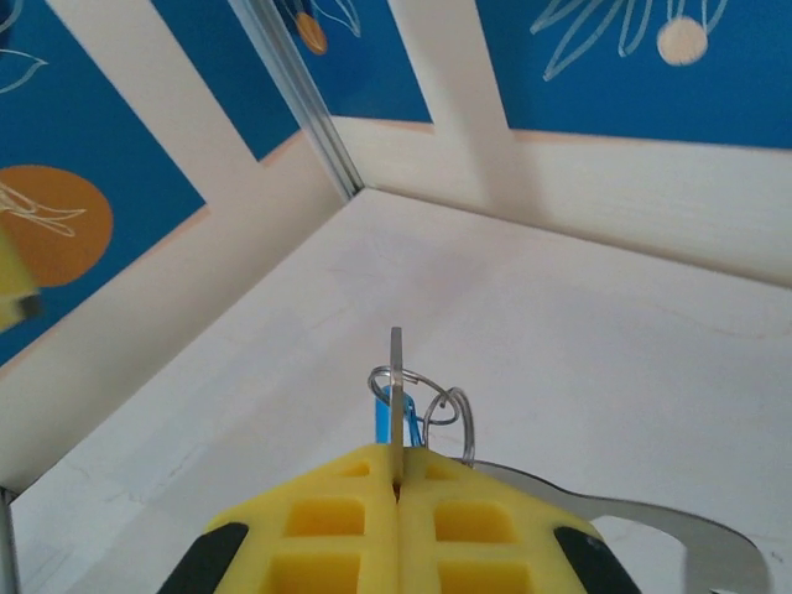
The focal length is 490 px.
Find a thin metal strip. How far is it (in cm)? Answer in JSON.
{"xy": [279, 61], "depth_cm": 75.1}
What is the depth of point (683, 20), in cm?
35.6
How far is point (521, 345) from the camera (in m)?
0.500
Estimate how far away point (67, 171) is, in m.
0.637
